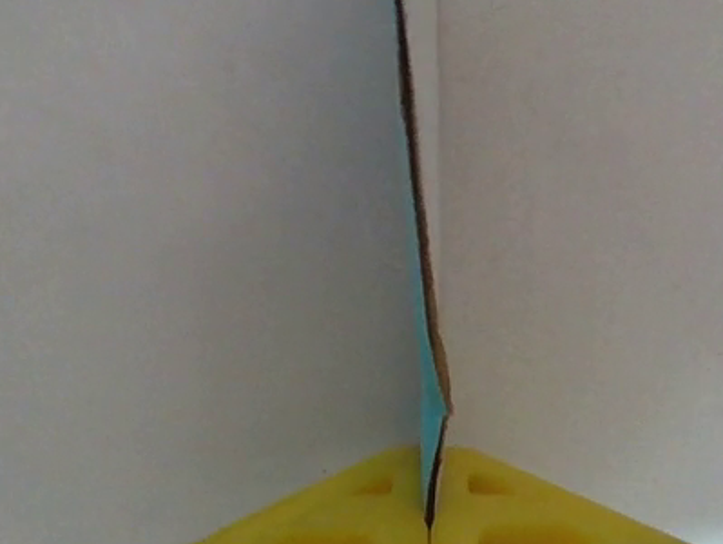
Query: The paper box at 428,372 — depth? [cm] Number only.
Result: 10.4
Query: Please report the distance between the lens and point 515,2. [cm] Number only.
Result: 9.2
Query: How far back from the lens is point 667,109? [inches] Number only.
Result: 3.8
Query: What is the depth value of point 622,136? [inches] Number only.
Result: 3.8
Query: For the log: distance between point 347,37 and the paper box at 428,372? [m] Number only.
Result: 0.048
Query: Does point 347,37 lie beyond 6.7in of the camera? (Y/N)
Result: N
